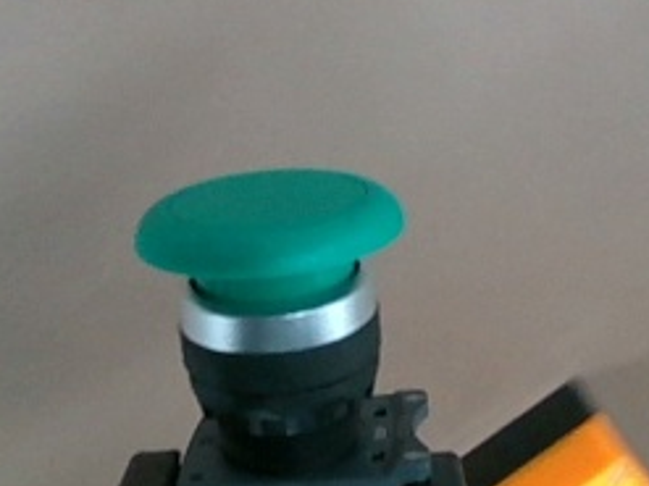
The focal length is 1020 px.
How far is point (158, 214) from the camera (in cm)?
14.4
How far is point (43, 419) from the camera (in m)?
0.424
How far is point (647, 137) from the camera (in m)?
0.416
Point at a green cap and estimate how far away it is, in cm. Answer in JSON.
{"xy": [269, 243], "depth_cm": 13.4}
